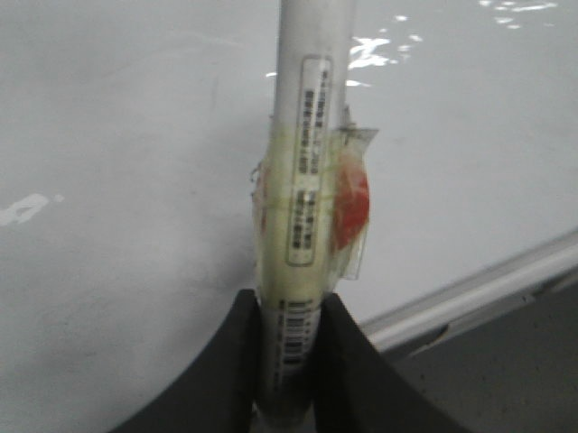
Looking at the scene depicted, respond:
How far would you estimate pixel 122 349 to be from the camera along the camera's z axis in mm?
200

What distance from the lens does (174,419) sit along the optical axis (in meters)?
0.06

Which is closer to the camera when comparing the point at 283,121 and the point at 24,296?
the point at 283,121

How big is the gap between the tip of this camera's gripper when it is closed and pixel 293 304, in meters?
0.02

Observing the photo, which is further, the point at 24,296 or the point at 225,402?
the point at 24,296

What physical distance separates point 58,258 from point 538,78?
21.4 cm

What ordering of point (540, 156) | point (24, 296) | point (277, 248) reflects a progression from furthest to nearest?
point (540, 156) → point (24, 296) → point (277, 248)

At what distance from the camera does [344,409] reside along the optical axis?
0.07 metres

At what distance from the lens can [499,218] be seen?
0.699 ft

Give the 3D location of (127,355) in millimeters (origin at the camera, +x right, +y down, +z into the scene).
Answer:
(-73, 71, 202)

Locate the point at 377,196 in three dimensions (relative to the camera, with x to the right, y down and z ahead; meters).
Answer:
(0.039, -0.001, 0.198)

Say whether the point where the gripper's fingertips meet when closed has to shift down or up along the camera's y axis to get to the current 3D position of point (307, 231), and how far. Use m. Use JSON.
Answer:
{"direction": "up", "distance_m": 0.026}

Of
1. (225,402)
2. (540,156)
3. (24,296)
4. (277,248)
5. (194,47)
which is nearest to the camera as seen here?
(225,402)

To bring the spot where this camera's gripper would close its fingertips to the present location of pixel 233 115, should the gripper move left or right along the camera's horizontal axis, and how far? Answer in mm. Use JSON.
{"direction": "left", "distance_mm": 22}

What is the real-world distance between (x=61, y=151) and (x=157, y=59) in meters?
0.05

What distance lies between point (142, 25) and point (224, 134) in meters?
0.05

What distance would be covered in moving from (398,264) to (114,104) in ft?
0.47

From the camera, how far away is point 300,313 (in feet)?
0.32

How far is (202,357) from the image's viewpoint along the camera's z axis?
8.2 cm

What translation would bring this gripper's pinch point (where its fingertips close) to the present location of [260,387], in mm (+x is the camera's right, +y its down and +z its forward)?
(-6, 10, -14)

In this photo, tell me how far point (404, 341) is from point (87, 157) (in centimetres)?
16.4

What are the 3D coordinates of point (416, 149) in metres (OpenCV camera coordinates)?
(0.055, -0.021, 0.194)

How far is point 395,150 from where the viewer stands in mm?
192

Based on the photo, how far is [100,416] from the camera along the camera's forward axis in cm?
21.0

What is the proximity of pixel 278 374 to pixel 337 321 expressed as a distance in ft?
0.06

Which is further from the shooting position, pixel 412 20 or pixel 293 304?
pixel 412 20

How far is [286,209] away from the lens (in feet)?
0.30
